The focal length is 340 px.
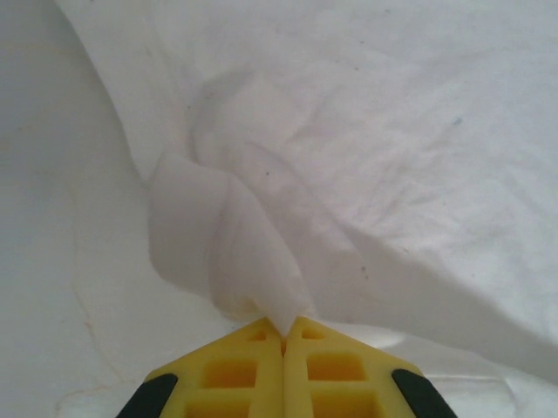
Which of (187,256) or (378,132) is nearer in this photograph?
(187,256)

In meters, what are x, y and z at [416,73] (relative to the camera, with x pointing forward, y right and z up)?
(0.194, 0.078, 0.077)

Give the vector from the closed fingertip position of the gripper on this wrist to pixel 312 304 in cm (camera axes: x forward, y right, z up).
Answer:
(7.7, 1.5, -1.3)

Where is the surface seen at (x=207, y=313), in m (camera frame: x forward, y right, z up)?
(0.158, -0.033, -0.048)

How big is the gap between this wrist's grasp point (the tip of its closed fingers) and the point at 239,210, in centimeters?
7.3

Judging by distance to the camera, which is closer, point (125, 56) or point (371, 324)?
point (125, 56)

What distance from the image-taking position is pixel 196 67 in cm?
16.2

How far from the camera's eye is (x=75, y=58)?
148 millimetres

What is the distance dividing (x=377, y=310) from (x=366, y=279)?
18 mm

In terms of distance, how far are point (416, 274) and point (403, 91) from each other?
10.3cm

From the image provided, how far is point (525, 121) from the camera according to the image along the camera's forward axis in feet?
0.703

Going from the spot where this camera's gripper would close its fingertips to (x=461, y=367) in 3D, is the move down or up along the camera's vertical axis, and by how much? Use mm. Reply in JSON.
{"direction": "down", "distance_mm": 55}

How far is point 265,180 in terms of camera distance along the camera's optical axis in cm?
16.8

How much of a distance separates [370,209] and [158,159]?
4.29 inches

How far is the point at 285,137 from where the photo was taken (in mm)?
172

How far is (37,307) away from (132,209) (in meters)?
0.055

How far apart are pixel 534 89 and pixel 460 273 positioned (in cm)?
13.0

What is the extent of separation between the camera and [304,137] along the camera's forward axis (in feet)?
0.572

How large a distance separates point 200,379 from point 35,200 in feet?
0.402

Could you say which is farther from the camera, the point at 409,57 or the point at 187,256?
the point at 409,57

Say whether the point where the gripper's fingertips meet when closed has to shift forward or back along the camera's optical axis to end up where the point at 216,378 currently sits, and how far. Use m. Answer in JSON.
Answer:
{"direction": "back", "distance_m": 0.022}

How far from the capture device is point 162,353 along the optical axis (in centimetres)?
15.2

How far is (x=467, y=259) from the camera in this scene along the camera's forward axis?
0.198 meters

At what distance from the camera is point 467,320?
19.5 cm

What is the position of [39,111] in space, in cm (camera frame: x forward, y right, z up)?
(14.4, -10.2, 4.1)

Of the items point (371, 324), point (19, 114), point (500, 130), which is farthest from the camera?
point (500, 130)

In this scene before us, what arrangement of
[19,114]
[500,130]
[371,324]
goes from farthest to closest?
[500,130], [371,324], [19,114]
